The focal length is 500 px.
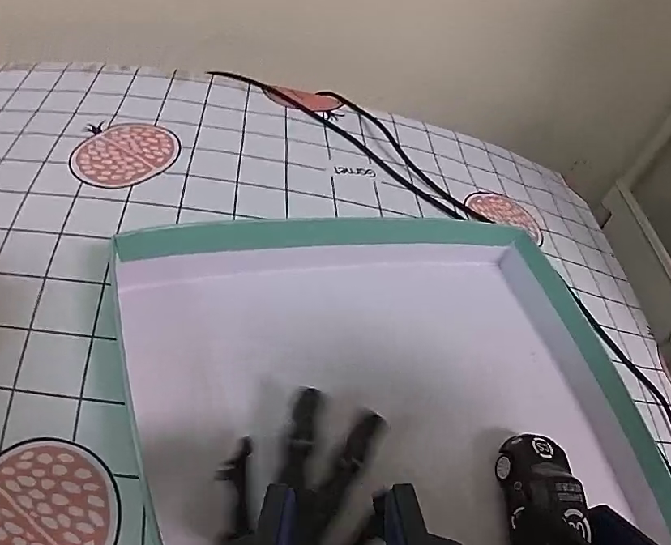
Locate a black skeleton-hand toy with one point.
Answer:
(301, 501)

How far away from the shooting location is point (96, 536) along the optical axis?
0.445 feet

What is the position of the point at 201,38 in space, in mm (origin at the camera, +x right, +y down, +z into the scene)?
(-112, -206, 385)

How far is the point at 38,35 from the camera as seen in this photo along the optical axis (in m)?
0.347

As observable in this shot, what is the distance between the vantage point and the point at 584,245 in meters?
0.372

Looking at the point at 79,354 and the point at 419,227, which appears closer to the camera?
the point at 79,354

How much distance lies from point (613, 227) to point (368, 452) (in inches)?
17.80

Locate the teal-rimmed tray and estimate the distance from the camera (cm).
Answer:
(305, 231), 23.1 cm

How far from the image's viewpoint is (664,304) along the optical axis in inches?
15.61

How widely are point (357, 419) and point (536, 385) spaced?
0.109m

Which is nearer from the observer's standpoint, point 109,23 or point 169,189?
point 169,189

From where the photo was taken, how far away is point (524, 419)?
0.737 feet

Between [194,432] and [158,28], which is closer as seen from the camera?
[194,432]

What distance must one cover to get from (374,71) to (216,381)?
335mm

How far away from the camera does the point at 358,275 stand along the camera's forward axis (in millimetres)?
251

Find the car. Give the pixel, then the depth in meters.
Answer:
[541, 479], 0.174 meters

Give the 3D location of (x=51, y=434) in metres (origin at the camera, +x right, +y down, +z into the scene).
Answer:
(-0.105, 0.055, 0.154)

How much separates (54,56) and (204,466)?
1.289 feet

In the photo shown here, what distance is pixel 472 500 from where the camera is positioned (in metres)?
0.185

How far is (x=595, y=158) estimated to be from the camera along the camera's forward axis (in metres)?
0.489
